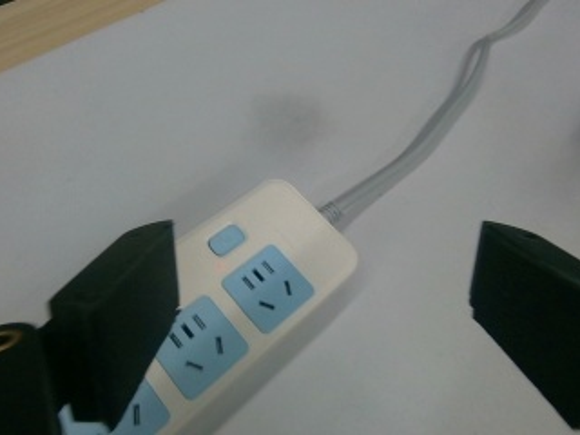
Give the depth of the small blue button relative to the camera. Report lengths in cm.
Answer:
20.4 cm
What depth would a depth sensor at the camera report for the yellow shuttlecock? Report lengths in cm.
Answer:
yellow shuttlecock not visible
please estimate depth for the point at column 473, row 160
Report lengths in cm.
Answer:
29.2 cm
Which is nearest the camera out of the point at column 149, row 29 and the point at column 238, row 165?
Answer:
the point at column 238, row 165
